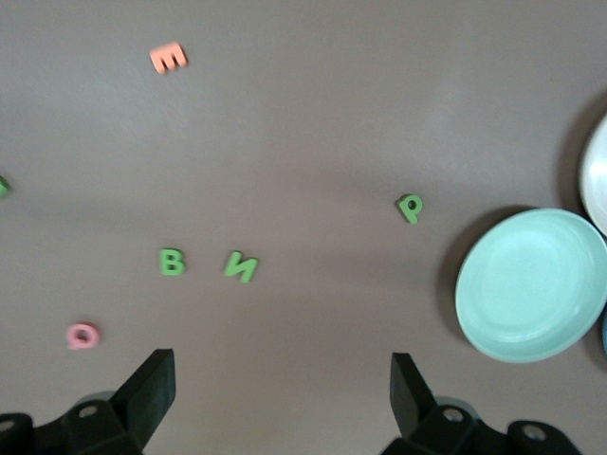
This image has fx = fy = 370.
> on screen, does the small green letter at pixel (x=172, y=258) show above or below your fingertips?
above
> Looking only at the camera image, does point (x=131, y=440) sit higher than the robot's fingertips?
no
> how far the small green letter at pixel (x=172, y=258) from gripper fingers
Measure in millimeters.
about 317 mm
